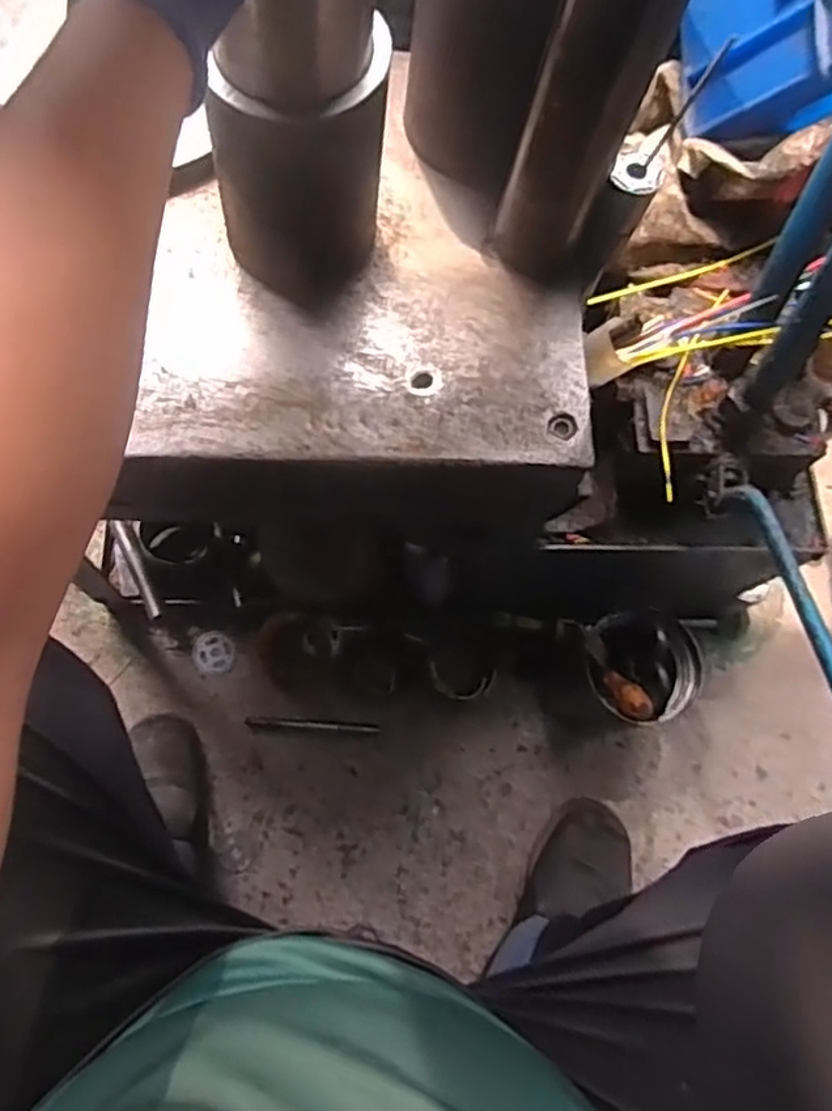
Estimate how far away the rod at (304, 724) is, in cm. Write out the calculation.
Opposite edges: (245, 723), (381, 729)
Real size ≈ 15.9 cm
Size in pixels = √((381 − 245)² + (729 − 723)²) = 136 px
Focal length ≈ 750 px
Distance = focal length × real size ÷ size in pixels = 750 × 15.9 ÷ 136 = 87.7 cm
